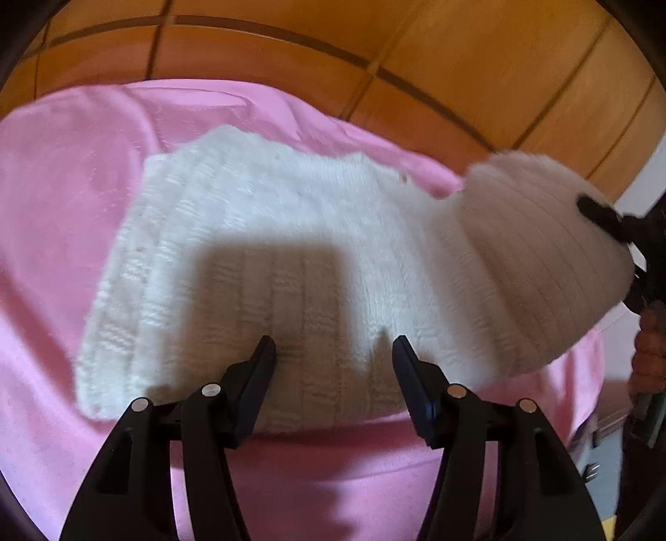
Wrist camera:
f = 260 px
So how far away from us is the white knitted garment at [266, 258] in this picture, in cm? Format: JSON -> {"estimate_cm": 14.1}
